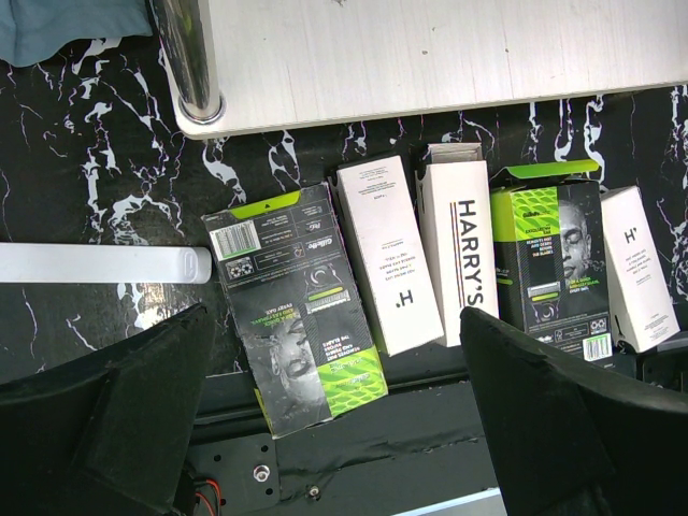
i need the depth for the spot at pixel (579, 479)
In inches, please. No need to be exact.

3 inches

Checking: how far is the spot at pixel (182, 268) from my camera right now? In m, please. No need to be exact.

0.33 metres

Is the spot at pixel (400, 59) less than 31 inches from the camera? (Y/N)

Y

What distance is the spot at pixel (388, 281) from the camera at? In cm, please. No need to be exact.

36 centimetres

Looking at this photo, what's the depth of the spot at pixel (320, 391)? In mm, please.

332 millimetres

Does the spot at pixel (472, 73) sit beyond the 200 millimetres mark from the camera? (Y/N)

Y

